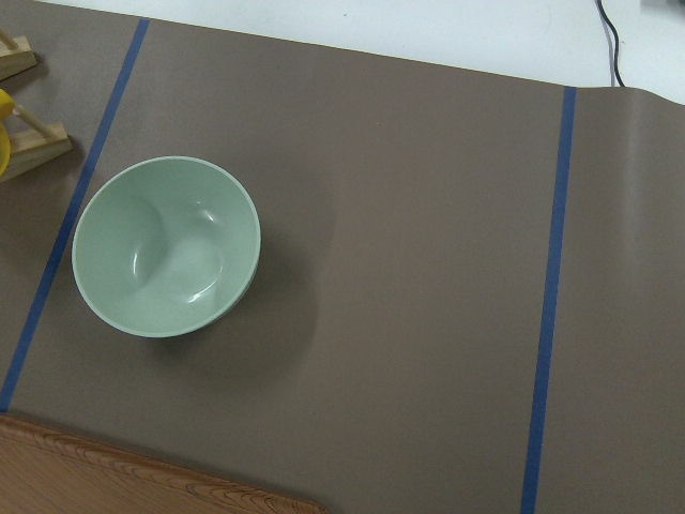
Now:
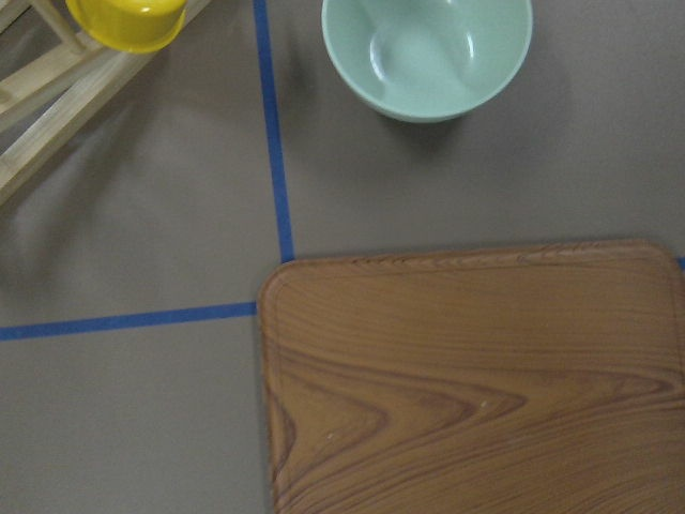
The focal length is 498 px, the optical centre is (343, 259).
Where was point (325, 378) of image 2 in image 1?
out of view
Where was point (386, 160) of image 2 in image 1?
[124, 346]
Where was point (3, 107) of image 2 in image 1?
out of view
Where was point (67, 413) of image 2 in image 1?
out of view
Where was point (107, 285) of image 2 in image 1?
out of view
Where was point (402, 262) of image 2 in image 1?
[85, 451]
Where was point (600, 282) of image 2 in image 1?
out of view
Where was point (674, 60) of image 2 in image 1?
[416, 340]
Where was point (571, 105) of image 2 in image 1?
[305, 351]
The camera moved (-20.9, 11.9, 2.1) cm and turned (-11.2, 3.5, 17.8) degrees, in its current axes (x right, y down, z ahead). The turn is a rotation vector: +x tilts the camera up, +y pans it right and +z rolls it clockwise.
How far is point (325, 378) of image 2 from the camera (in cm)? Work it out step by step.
Same point in image 1: out of view, so can't triangulate
Depth by eye ≈ 34.5 cm
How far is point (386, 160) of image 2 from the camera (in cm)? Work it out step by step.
Same point in image 1: (124, 346)
Lens distortion: small
With the camera's turn undone = (124, 346) rotated by (11.2, -3.5, -17.8) degrees = (116, 317)
Parallax in x = 116 - 386 = -270 px
Pixels from centre = 116 - 343 = -227 px
Depth = (focal length · move right - pixels from centre · move ahead) / parallax = (498 · (-20.9) - (-227) · 2.1) / (-270) = (-10408.2 - (-476.7)) / (-270) = -9931.5 / (-270) = 36.8 cm
